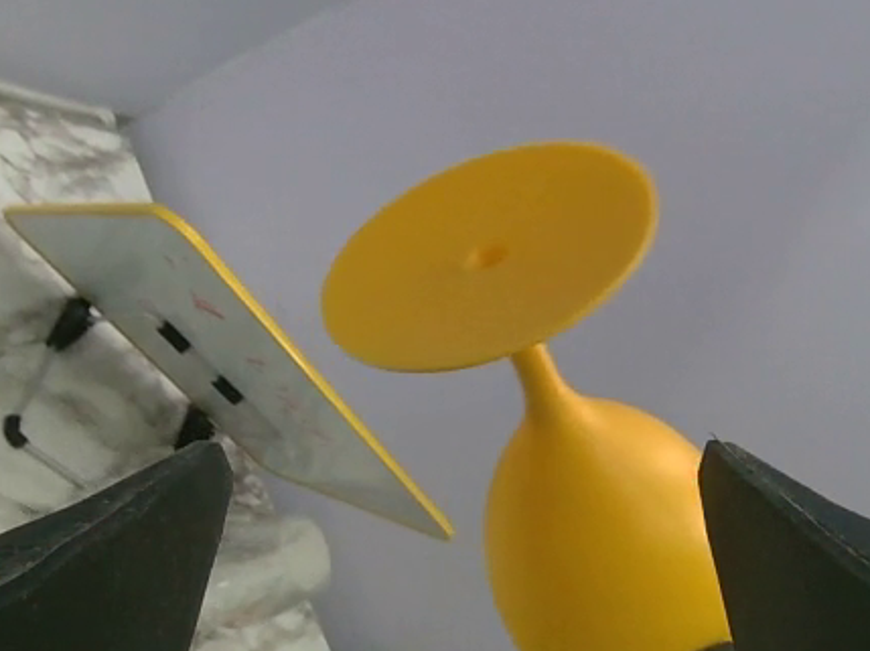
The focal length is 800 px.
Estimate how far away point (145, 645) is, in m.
0.114
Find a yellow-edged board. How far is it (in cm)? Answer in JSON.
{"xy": [134, 258], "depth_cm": 51.1}
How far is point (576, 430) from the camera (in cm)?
20.6
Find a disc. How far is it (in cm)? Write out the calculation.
Location: (514, 242)
Edges: (325, 318), (654, 195)
Size in the image = √((654 − 325)² + (318 − 195)²) = 351 px
True size ≈ 7.4 cm
Depth = focal length × true size ÷ size in the image = 800 × 7.4 ÷ 351 = 16.9 cm
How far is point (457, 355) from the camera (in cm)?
14.5
